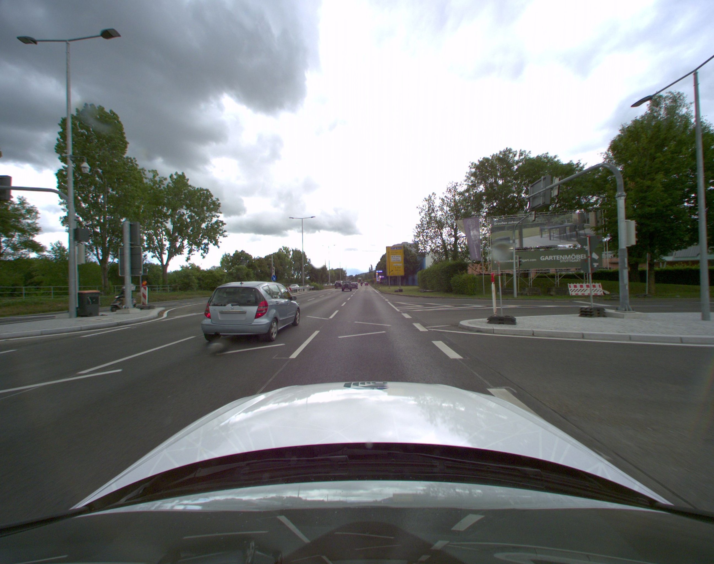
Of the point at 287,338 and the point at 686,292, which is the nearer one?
the point at 287,338

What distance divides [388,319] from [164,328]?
26.6 ft

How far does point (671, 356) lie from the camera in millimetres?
5466

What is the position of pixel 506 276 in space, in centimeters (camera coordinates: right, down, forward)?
(1552, -37, 2860)

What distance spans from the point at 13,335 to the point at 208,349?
6.56 m

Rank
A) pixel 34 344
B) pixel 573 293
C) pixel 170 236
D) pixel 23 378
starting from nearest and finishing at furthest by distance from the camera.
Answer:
pixel 23 378, pixel 34 344, pixel 573 293, pixel 170 236

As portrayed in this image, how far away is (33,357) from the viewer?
229 inches

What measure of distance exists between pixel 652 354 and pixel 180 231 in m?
53.9

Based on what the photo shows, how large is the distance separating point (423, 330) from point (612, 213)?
22.1 m

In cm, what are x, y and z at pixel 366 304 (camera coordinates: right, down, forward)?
(34, 162, 1853)

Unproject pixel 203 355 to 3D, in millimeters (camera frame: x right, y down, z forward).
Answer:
(-3482, 1616, 5852)

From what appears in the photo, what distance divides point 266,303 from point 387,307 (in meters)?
9.81

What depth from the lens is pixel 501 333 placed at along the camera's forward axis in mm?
7853

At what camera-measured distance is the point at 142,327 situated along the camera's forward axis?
9546mm

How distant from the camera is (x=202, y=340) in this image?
585 centimetres

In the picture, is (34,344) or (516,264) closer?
(34,344)

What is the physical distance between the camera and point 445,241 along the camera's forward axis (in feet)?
131

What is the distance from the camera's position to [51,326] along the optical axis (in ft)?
29.3

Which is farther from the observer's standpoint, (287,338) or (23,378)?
(287,338)

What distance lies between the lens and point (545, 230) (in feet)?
72.7

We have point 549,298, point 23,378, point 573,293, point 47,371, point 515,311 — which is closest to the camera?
point 23,378

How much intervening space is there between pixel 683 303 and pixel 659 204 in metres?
6.20

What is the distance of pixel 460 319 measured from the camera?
10.8 metres
